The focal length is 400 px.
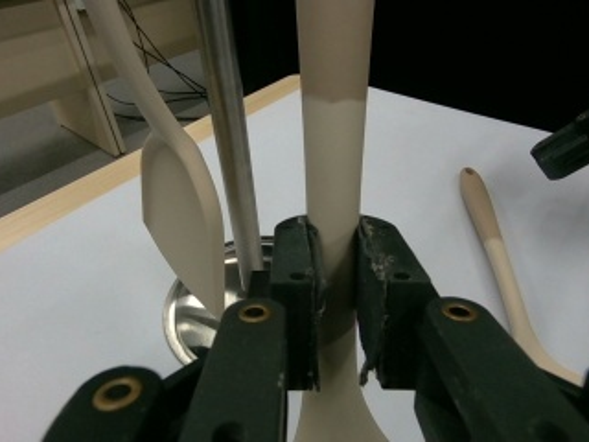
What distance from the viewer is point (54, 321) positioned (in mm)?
323

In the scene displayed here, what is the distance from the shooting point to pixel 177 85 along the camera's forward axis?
6.623ft

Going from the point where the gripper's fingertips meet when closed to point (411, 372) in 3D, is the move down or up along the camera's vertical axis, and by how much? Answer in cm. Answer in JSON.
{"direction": "down", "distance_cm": 2.9}

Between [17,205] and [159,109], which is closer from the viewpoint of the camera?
[159,109]

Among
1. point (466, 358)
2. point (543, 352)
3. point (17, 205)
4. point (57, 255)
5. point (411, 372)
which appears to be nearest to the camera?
point (466, 358)

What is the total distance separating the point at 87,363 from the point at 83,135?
5.733 feet

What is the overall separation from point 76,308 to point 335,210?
313mm

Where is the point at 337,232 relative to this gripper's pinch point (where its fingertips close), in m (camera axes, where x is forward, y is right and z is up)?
(-0.014, -0.001, -0.001)

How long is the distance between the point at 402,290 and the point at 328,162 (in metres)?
0.032

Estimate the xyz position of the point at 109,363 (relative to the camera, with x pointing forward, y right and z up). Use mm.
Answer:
(292, -135, -104)

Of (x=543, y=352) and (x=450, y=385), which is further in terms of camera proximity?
(x=543, y=352)

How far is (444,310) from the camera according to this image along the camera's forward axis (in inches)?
2.80

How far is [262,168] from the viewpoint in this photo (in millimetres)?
483

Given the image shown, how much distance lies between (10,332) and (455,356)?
363 millimetres

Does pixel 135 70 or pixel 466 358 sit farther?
pixel 135 70

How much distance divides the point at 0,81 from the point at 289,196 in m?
1.315

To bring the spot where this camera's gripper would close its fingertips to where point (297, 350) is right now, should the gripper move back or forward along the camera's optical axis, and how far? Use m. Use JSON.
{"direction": "back", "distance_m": 0.033}

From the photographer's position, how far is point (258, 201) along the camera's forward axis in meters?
0.435

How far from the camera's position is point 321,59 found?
3.13 inches

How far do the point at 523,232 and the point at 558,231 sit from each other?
3.4 cm

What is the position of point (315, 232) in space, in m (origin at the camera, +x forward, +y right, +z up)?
(0.098, 0.005, -0.003)

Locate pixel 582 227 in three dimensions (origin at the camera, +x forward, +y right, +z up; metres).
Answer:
(0.380, 0.279, -0.006)

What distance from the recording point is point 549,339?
292 millimetres

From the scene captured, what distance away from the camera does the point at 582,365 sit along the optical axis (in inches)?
10.85

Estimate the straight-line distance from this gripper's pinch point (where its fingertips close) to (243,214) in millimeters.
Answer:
146

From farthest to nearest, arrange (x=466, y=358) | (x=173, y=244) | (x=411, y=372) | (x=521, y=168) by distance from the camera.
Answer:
(x=521, y=168) > (x=173, y=244) > (x=411, y=372) > (x=466, y=358)

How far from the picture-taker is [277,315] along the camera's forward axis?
70 mm
